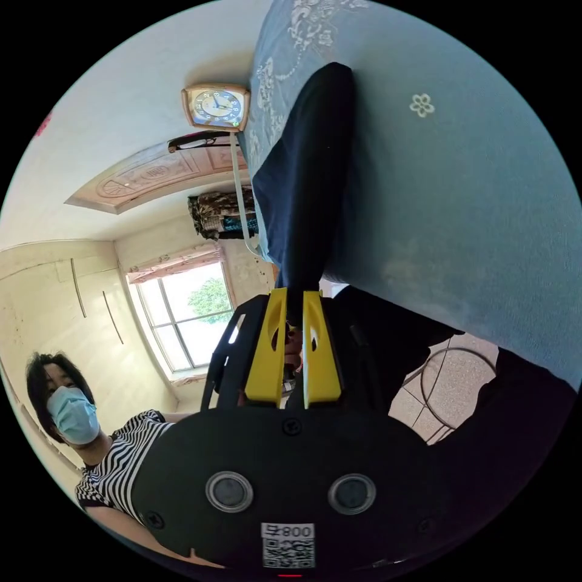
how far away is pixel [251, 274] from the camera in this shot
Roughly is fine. Depth: 2.9 meters.
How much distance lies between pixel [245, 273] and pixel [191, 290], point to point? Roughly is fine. 1.1 meters
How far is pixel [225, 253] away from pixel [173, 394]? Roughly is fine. About 3.5 meters, straight-line.
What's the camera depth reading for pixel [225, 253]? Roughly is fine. About 2.7 meters from the camera.
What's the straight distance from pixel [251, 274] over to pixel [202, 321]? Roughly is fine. ~1.5 meters
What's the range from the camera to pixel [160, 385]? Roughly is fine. About 2.7 meters from the camera.
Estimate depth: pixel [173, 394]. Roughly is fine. About 3.1 meters.
